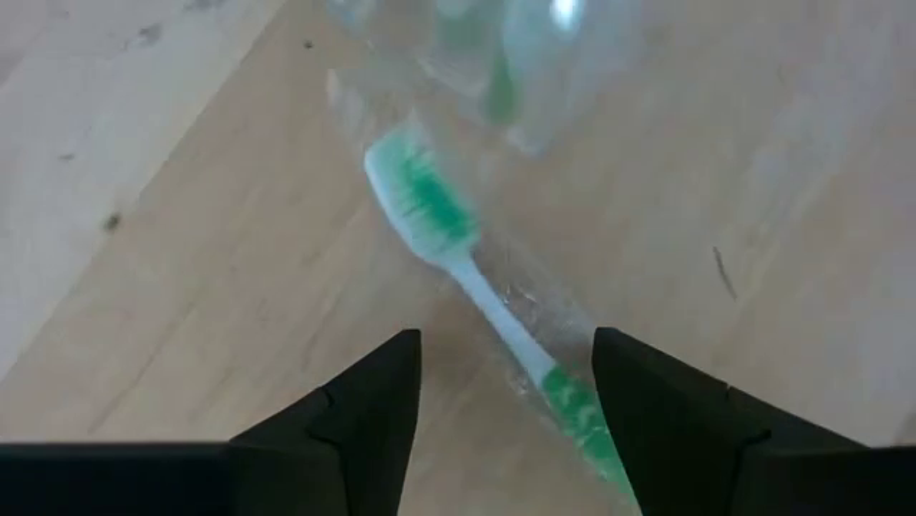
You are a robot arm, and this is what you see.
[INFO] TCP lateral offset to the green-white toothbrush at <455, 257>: 1 cm left.
